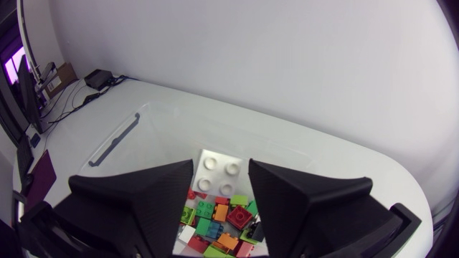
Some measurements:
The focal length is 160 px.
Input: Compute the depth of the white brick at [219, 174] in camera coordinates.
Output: 12.2 cm, roughly.
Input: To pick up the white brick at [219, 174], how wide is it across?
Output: That'd be about 3.3 cm.
